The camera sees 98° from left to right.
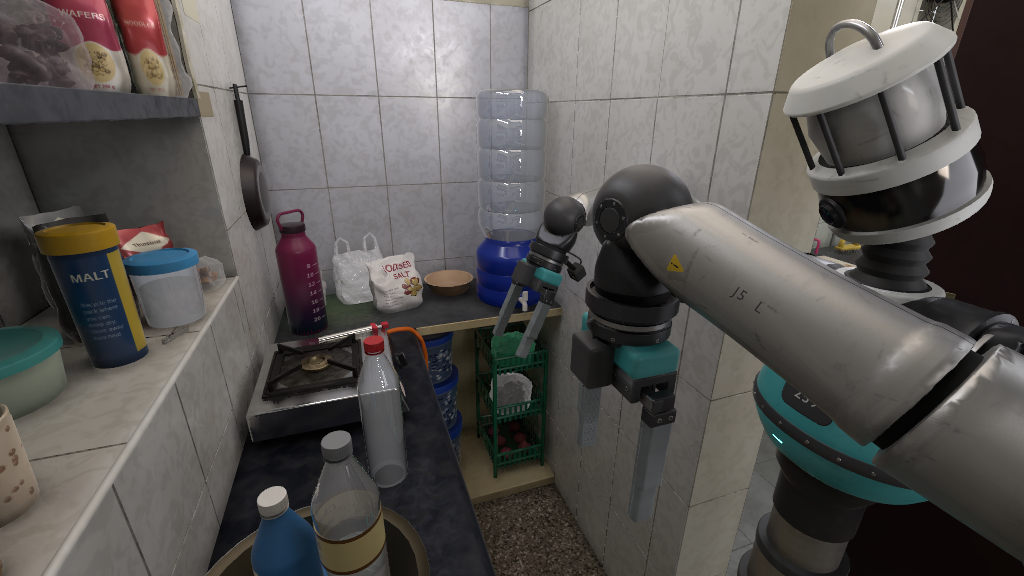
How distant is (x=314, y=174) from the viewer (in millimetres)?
1537

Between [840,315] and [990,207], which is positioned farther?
[990,207]

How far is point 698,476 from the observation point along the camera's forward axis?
1026 millimetres

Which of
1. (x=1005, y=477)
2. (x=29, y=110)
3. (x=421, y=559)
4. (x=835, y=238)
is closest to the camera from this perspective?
(x=1005, y=477)

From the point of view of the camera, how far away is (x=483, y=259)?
61.07 inches

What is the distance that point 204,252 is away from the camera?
3.266 feet

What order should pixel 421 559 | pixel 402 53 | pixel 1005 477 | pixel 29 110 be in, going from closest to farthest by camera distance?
1. pixel 1005 477
2. pixel 29 110
3. pixel 421 559
4. pixel 402 53

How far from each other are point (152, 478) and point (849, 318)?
0.727 metres

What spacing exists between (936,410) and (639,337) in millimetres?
161

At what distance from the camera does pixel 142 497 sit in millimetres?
524

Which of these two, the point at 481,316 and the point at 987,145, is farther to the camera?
the point at 481,316

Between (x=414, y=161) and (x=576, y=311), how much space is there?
2.622 feet

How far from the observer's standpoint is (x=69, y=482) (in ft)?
1.511

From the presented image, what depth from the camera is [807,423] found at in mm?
541

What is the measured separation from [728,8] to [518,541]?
168.5 centimetres

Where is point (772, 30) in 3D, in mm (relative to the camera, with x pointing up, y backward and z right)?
(413, -716, 418)

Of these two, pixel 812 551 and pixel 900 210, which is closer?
pixel 900 210

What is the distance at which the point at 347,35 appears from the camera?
1430 millimetres

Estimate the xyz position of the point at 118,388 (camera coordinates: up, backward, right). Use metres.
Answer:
(-0.139, -0.617, -0.544)

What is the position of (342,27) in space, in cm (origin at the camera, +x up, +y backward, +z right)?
(82.7, -141.8, -53.8)

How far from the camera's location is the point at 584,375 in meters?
0.341

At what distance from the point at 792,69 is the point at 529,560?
1598mm

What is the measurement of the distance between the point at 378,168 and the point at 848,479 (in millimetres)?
1532
